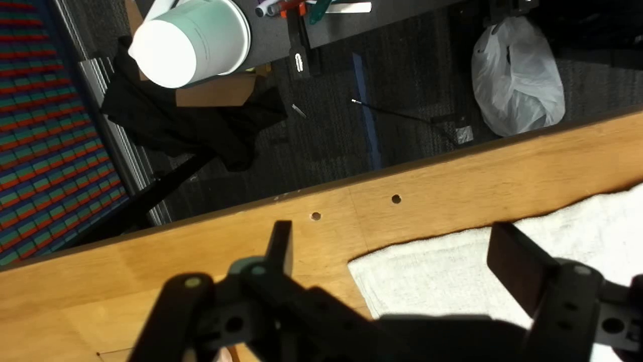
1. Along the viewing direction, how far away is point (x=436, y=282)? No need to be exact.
Roughly 38 centimetres.
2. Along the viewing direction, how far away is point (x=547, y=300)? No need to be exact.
Roughly 9 centimetres.
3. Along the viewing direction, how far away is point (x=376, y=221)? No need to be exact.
Roughly 36 centimetres.
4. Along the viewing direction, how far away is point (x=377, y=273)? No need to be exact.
Roughly 38 centimetres.
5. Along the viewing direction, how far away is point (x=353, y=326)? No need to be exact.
Roughly 8 centimetres.
